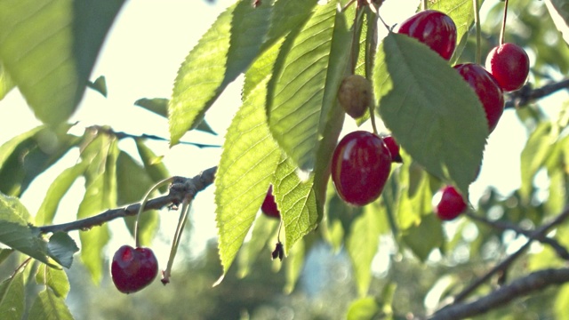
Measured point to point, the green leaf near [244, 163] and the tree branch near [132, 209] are 12.0 centimeters apart.
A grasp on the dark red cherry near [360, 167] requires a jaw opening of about 1.8 centimeters.
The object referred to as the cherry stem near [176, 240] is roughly 3.3 centimeters long.
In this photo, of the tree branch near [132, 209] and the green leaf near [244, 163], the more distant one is the tree branch.
